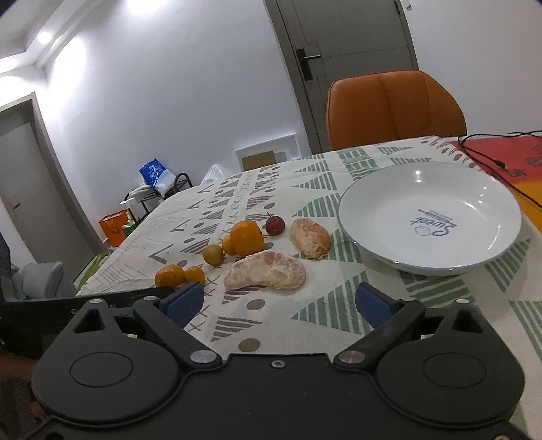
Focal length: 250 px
1. narrower than 0.1m, the peeled pomelo segment?
yes
2. What's the distance from my viewpoint to the plate?
0.256m
3. Depth to the peeled pomelo segment, please.
0.255m
4. Please give distance of the peeled pomelo segment seen at (266, 271) from the plate seen at (430, 217).
0.197m
